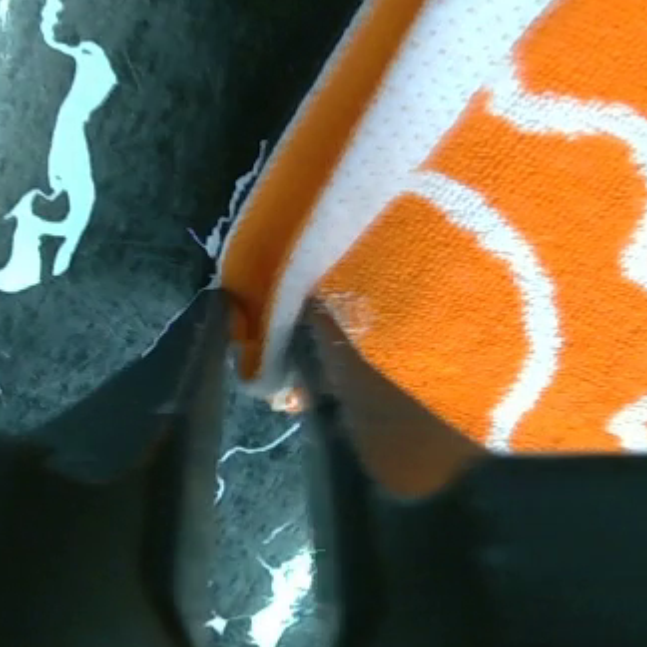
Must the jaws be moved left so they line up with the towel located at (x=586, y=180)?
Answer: No.
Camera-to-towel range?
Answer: ~13.4 centimetres.
